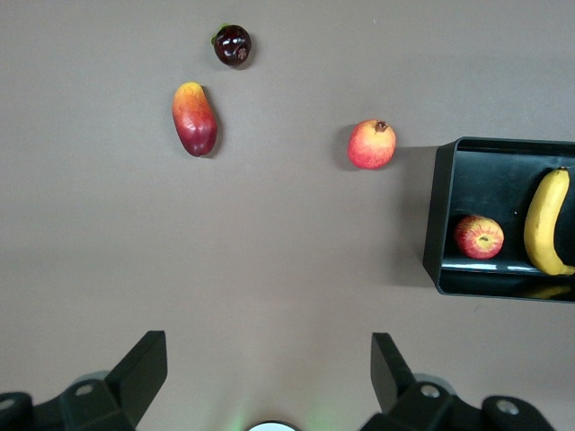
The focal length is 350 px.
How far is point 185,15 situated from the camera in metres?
0.585

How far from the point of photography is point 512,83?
573 mm

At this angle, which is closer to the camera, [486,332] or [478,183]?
[478,183]

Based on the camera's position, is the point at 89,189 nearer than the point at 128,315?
Yes

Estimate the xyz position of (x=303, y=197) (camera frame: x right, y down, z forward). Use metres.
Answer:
(0.023, -0.038, 0.629)

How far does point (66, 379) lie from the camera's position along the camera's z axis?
72.9 centimetres

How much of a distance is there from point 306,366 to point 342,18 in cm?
63.9

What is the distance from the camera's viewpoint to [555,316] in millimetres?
641

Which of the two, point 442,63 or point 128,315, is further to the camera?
point 128,315

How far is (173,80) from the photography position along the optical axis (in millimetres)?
606

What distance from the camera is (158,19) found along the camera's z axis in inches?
23.17

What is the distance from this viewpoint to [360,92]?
0.590m

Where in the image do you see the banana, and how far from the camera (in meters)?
[548, 222], 0.570 meters

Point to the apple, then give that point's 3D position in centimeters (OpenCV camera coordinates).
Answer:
(479, 237), at (30.4, 2.9, 55.8)

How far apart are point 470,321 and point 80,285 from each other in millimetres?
761

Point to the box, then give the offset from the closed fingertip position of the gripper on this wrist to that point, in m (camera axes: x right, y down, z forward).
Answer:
[434, 215], offset (0.252, -0.068, 0.419)

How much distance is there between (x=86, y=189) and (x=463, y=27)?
0.719 metres

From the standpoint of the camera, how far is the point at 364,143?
537 mm

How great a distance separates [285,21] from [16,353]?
84.4 centimetres

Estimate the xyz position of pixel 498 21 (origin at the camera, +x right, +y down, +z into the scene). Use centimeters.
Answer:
(33.5, -32.0, 55.7)
